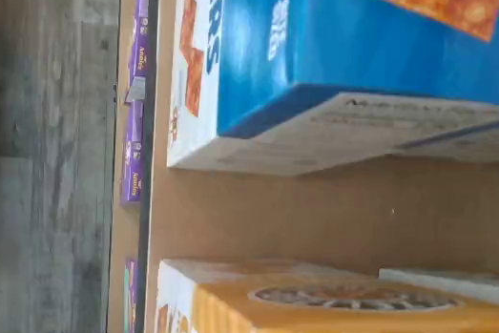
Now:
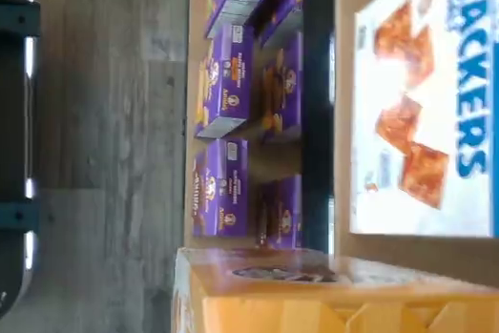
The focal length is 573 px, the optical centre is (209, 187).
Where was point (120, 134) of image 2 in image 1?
[49, 100]
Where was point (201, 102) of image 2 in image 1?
[127, 65]
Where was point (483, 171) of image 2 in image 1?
[216, 62]
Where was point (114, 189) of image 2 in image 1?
[42, 157]
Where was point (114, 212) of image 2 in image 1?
[41, 181]
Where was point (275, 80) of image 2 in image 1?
hidden
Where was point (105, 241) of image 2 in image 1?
[31, 212]
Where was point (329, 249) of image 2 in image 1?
[150, 187]
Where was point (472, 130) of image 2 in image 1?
[214, 15]
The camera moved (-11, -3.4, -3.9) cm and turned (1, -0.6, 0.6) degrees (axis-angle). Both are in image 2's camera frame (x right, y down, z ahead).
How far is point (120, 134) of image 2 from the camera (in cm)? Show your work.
In image 1: (49, 100)
Lens distortion: small
Corrected for the turn = (49, 100) rotated by (-1, 0.6, -0.6) degrees = (55, 112)
Shift in x = 55 - 120 = -65 px
Pixels from centre = 55 - 209 = -154 px
Depth = (focal length * move right - pixels from centre * move ahead) / shift = (573 * (-11) - (-154) * (-3.9)) / (-65) = (-6303 - 600.6) / (-65) = -6903.6 / (-65) = 106.2 cm
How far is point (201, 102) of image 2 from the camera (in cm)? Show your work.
In image 1: (127, 65)
Lens distortion: small
Corrected for the turn = (127, 65) rotated by (-1, 0.6, -0.6) degrees = (132, 76)
Shift in x = 132 - 201 = -69 px
Pixels from centre = 132 - 209 = -77 px
Depth = (focal length * move right - pixels from centre * move ahead) / shift = (573 * (-11) - (-77) * (-3.9)) / (-69) = (-6303 - 300.3) / (-69) = -6603.3 / (-69) = 95.7 cm
